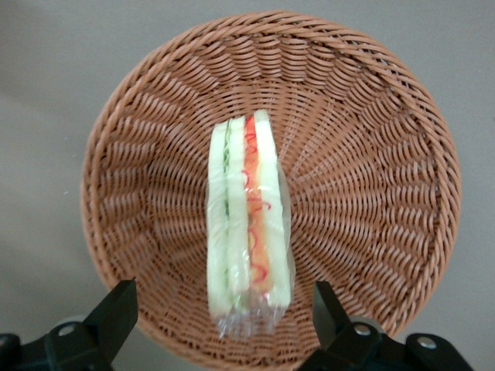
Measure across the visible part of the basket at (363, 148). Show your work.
True size ≈ 29.0 cm
Edges: (90, 250), (448, 130)
Size in pixels = √((448 − 90)² + (250 − 130)²) = 378 px
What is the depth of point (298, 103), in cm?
25.6
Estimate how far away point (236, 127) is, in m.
0.208
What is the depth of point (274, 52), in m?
0.226
